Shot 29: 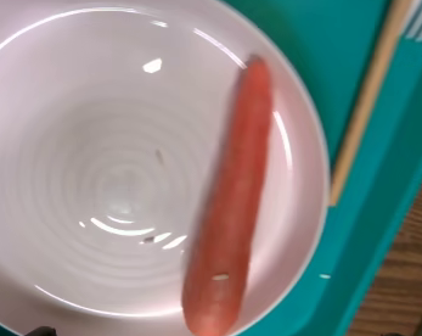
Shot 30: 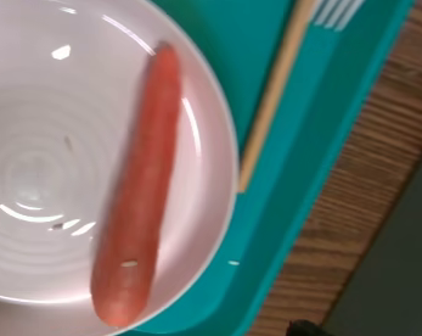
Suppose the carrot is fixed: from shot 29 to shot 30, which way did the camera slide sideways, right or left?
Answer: right
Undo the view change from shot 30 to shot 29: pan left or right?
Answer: right
